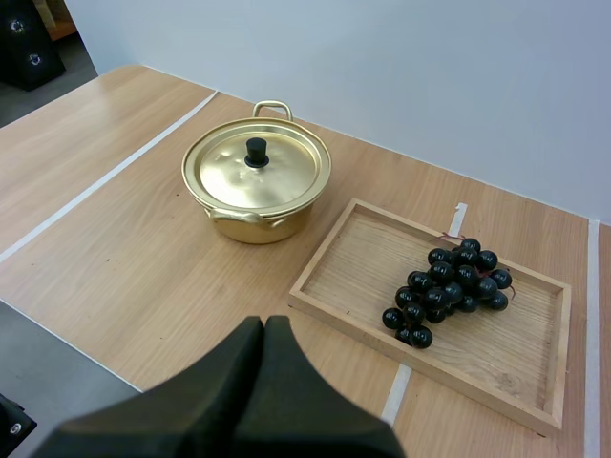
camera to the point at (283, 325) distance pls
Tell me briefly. The z-distance from the camera to the point at (283, 325) is 11.1 cm.
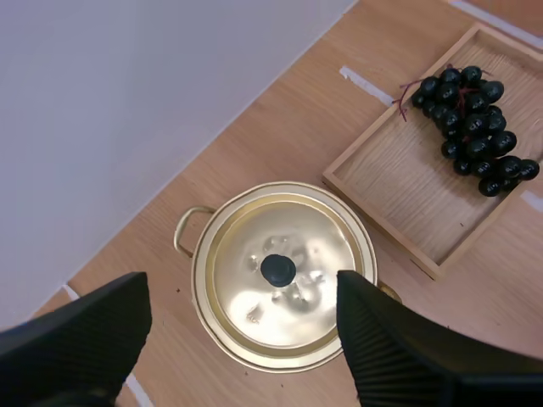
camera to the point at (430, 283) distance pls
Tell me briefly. The z-distance from the camera to the point at (430, 283) is 29.7 cm.
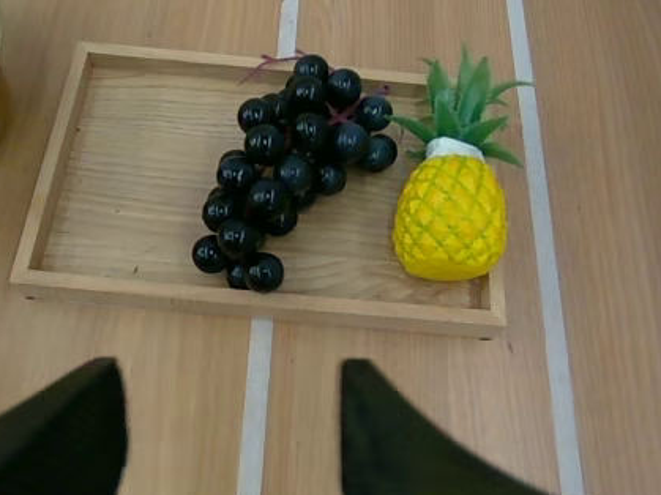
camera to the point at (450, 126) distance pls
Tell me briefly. The z-distance from the camera to the point at (450, 126) is 32.7 cm.
